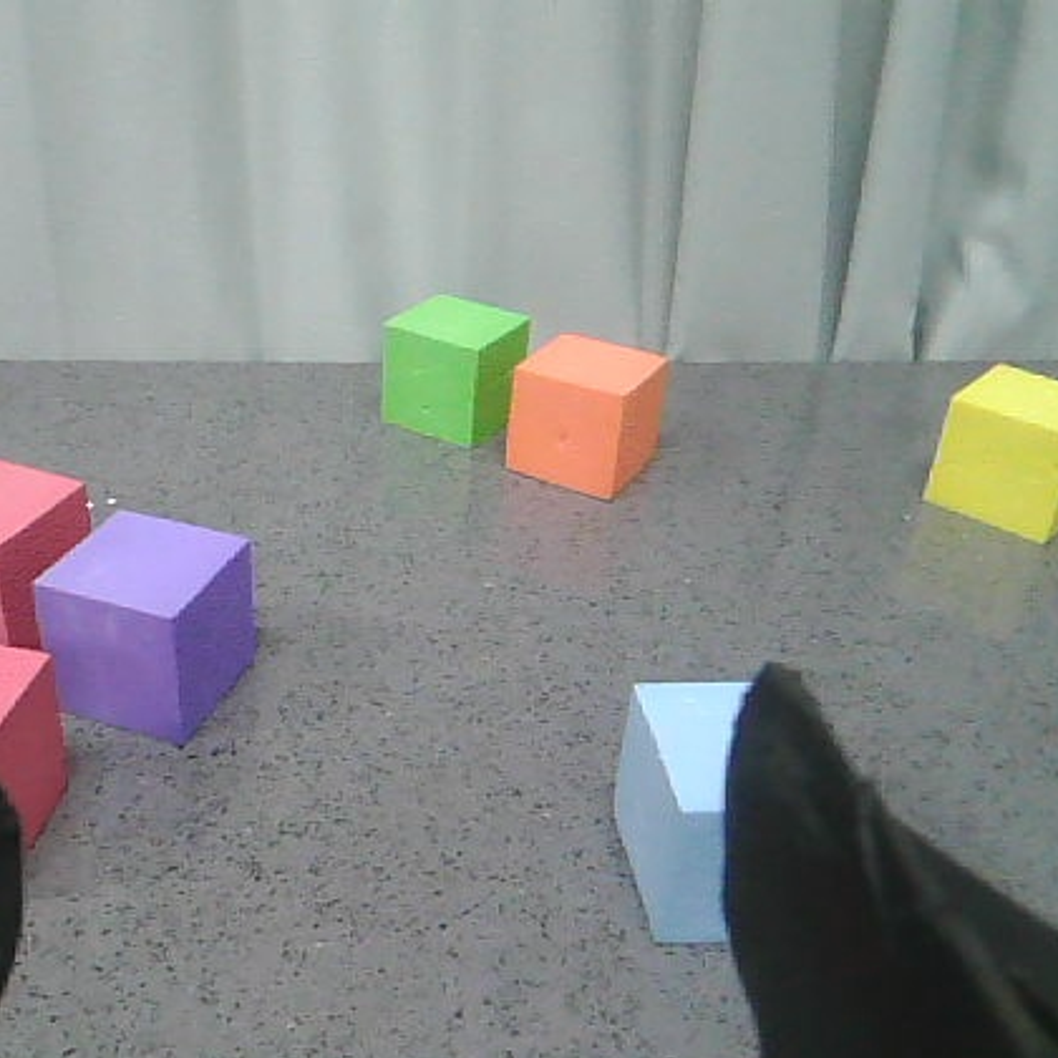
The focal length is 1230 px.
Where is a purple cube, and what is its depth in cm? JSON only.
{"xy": [149, 623], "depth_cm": 44.3}
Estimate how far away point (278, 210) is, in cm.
73.4
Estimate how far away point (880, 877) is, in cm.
8.6
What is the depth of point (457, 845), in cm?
43.0
